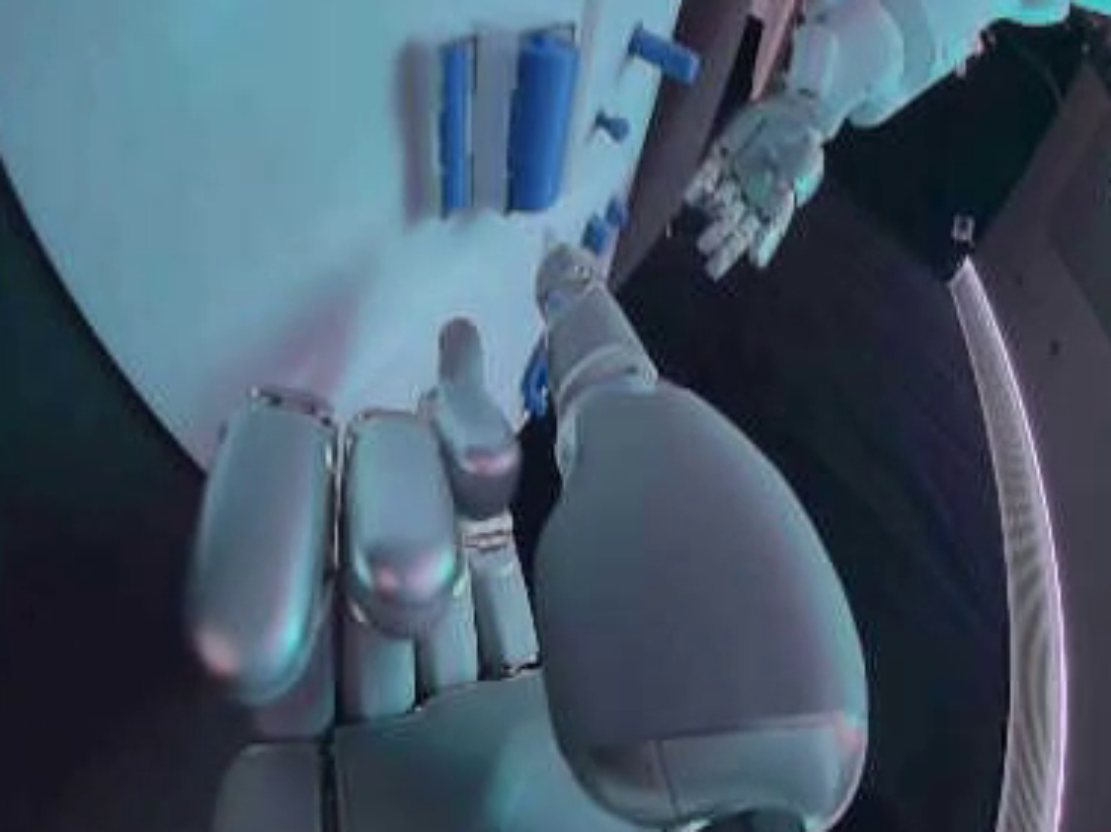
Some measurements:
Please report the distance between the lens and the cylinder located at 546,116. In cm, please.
14.0cm

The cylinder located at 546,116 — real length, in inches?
2.5in

